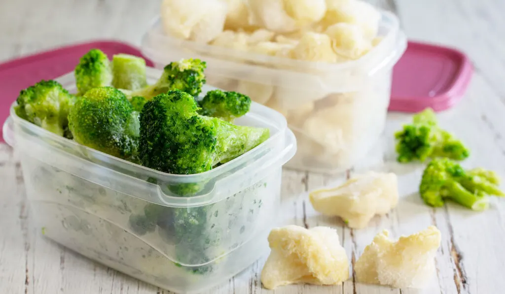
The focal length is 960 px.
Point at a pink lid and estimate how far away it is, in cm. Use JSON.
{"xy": [429, 78], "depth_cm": 63.1}
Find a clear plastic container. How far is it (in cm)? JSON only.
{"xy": [306, 91], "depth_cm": 51.4}
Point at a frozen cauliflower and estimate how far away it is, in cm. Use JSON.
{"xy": [358, 198], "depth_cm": 48.1}
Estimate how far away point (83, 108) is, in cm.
43.0
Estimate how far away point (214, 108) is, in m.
0.446
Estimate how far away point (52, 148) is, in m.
0.436
